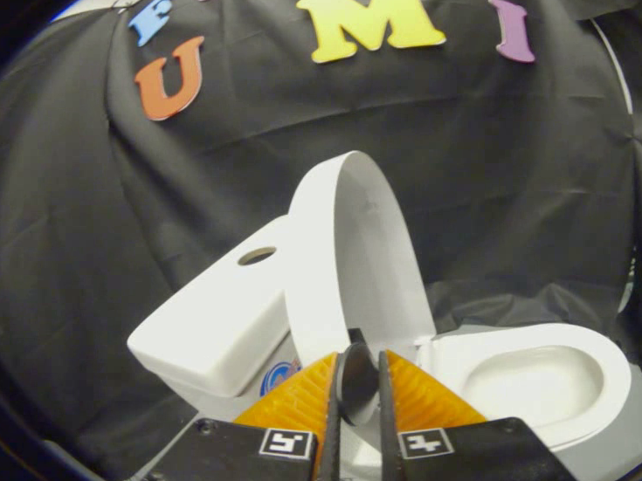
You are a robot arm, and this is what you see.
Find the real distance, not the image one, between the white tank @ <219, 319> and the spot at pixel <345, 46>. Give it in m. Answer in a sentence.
From the white tank @ <219, 319> to the spot at pixel <345, 46> it is 0.86 m.

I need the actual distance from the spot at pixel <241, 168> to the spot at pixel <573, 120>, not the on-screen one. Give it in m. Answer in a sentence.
Measured point to point, the spot at pixel <241, 168> and the spot at pixel <573, 120> are 1.14 m apart.

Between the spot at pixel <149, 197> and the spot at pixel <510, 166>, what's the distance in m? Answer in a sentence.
distance from the spot at pixel <149, 197> to the spot at pixel <510, 166> is roughly 1.29 m

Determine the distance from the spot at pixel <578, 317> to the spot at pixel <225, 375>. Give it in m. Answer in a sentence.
The distance of the spot at pixel <578, 317> from the spot at pixel <225, 375> is about 1.23 m.

